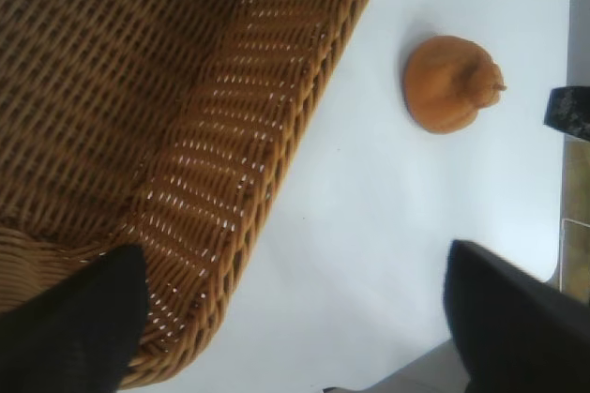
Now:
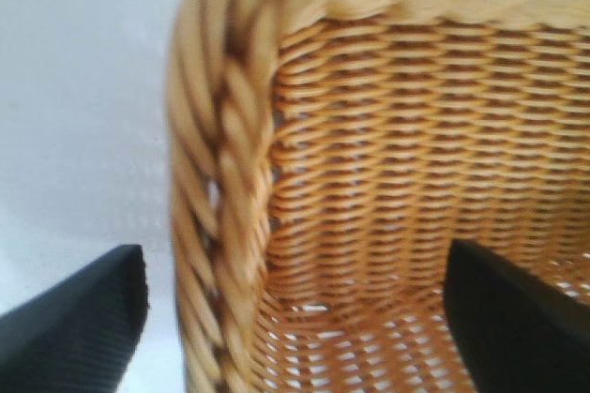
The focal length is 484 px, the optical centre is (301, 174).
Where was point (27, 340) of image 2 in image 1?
on the gripper
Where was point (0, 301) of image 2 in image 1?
out of view
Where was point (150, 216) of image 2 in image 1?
out of view
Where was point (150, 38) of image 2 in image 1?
out of view
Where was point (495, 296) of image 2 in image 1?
on the gripper
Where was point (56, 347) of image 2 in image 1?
on the gripper
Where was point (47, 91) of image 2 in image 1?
out of view
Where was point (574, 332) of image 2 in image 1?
on the gripper
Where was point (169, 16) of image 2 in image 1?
out of view
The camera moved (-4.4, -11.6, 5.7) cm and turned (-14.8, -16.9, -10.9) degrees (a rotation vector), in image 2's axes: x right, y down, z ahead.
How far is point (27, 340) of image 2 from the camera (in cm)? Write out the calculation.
Match in image 1: it moves with the camera, so can't triangulate
Depth ≈ 7.5 cm
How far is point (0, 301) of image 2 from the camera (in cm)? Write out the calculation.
Match in image 1: out of view, so can't triangulate
Depth ≈ 18.9 cm
